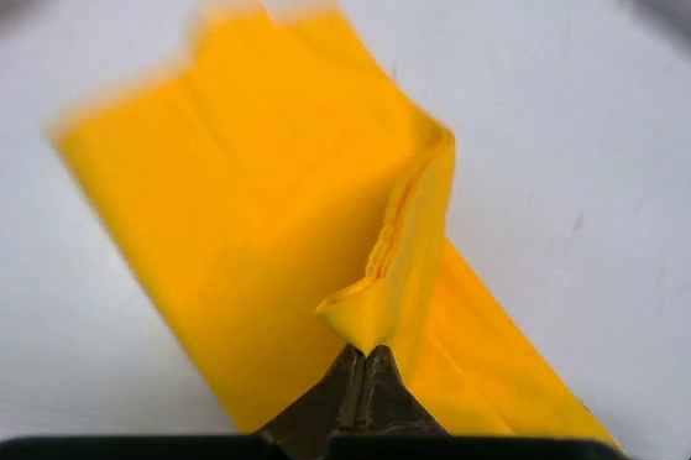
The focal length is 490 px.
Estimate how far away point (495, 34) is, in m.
0.405
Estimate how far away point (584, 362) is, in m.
0.436
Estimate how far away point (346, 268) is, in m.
0.344
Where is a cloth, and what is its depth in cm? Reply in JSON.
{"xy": [267, 182], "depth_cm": 33.1}
